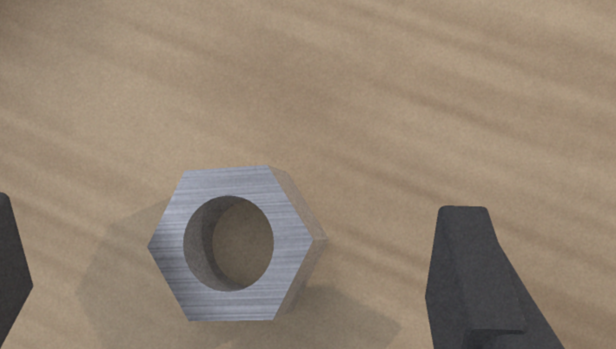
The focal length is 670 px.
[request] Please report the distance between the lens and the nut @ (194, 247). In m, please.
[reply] ~0.120 m.
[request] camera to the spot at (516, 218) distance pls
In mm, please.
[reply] ~116 mm.
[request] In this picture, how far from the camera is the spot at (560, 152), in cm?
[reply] ~11.6 cm.
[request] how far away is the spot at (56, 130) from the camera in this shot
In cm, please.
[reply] ~13.9 cm.
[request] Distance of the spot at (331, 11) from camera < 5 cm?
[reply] Nope.
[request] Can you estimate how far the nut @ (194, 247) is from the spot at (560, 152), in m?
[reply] ~0.066 m.
